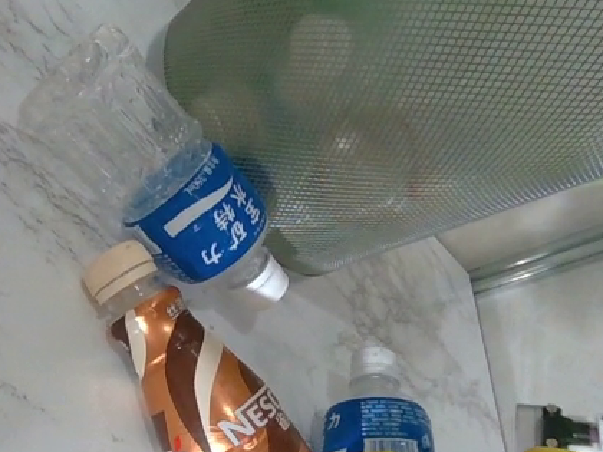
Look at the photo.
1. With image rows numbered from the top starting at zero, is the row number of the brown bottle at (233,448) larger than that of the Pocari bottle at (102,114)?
yes
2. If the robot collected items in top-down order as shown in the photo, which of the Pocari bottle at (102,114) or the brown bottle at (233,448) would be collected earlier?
the Pocari bottle
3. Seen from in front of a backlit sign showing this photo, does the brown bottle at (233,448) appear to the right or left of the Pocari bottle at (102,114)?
right
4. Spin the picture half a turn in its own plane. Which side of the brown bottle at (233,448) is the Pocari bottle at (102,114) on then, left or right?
right
